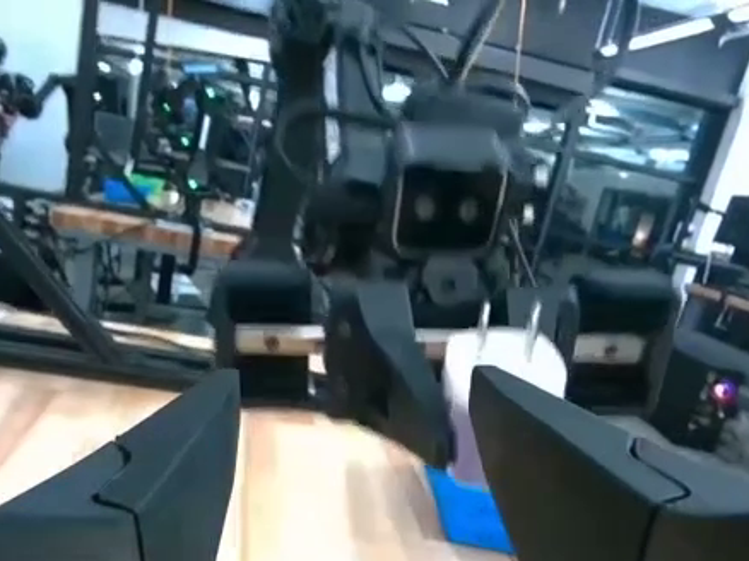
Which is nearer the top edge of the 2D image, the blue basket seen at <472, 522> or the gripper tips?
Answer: the gripper tips
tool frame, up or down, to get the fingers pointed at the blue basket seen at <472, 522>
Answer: down
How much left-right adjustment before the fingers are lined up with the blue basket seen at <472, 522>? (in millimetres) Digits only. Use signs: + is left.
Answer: -113
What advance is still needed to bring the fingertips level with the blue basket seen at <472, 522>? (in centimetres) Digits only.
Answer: 25.3
